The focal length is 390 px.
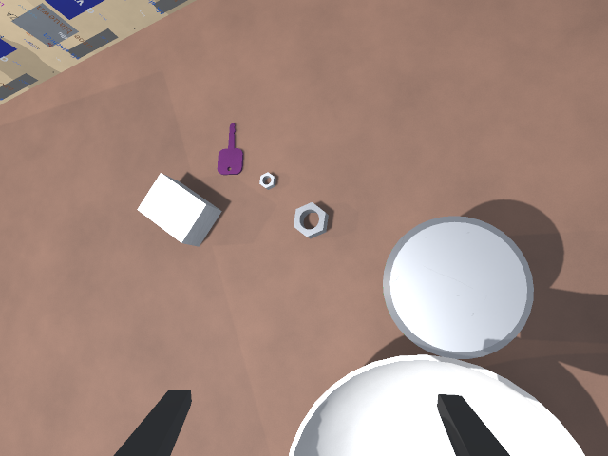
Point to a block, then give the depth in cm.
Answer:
(179, 211), 34.0 cm

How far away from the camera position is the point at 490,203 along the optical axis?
0.306 meters

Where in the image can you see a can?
(458, 287)

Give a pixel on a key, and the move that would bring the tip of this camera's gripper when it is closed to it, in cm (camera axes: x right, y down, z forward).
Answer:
[231,157], offset (-7.1, -12.9, 21.9)

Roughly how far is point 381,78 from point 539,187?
0.157m

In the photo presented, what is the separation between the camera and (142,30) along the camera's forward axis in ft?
1.373

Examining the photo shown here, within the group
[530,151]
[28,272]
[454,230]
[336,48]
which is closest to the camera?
[454,230]

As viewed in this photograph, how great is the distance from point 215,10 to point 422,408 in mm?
412

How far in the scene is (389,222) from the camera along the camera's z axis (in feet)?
1.060

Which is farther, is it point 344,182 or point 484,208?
point 344,182

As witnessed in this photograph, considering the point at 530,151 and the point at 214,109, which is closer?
the point at 530,151

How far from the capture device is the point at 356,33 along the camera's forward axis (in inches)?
14.01

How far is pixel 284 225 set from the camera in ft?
1.134

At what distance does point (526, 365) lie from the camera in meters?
0.283

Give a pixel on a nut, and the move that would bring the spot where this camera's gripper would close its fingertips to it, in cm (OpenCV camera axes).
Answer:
(304,213), offset (-0.3, -7.6, 18.7)

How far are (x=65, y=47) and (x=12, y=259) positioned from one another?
470 mm

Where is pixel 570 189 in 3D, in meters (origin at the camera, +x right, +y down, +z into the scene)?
(0.200, -0.029, 0.293)

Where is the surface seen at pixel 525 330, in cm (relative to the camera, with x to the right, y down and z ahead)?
(16.2, 7.5, 28.7)

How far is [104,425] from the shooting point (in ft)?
1.180

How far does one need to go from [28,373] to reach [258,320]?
249 millimetres

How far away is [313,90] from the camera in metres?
0.358
